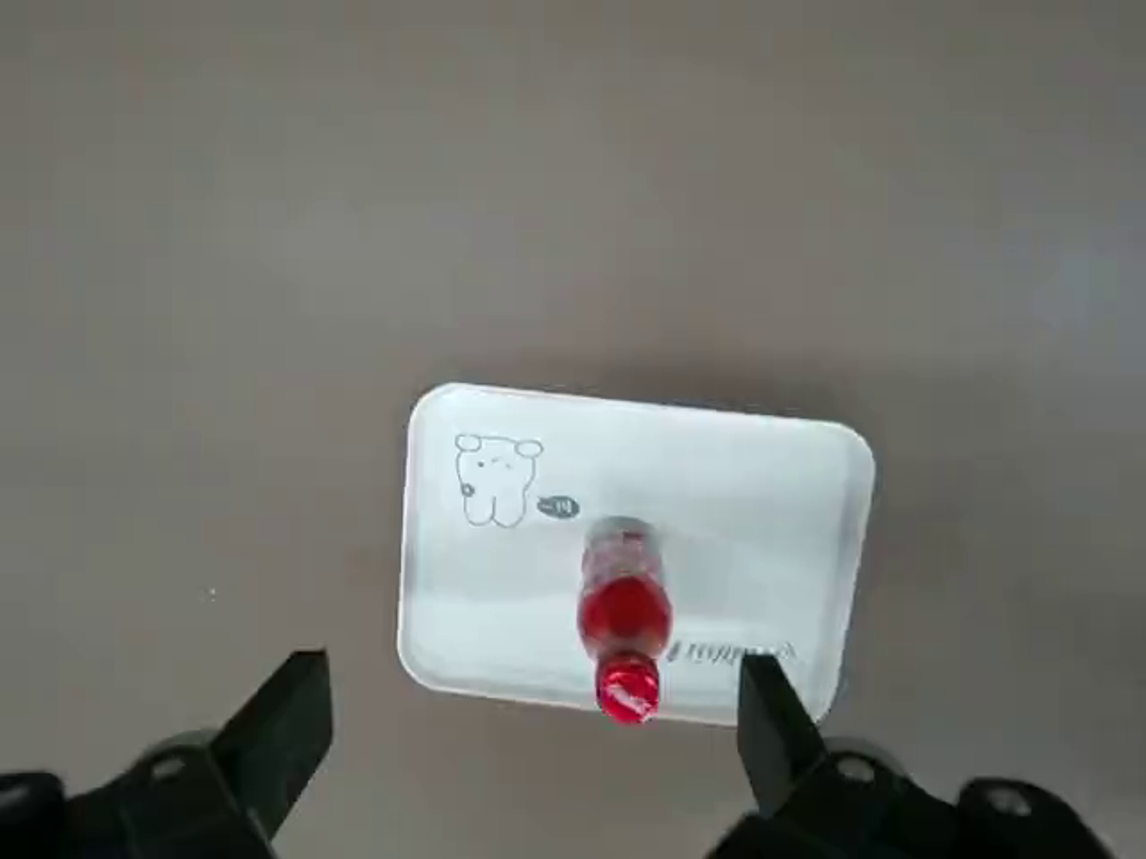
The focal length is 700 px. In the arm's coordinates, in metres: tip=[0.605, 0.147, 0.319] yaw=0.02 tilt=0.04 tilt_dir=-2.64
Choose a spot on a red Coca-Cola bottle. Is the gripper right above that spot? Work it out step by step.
Red Coca-Cola bottle: at (622, 612)
Going straight down, the gripper lands at: (587, 447)
Offset right in the picture ≈ 0.022 m
Offset up in the picture ≈ -0.063 m
Picture right, in the arm's axes = (cos(yaw), sin(yaw)) = (cos(0.02), sin(0.02)) = (1.000, 0.020)
Picture up, in the arm's axes = (-sin(yaw), cos(yaw)) = (-0.020, 1.000)
Move = offset right × picture right + offset up × picture up = 0.022 × (1.000, 0.020) + (-0.063) × (-0.020, 1.000) = (0.023, -0.063) m
Goal = tip + move = (0.605, 0.147) + (0.023, -0.063) = (0.628, 0.084) m
Length of the move = √(0.023² + (-0.063)²) = 0.067 m
Lined up (within 0.02 m)? 0.067 ≥ 0.02, so no
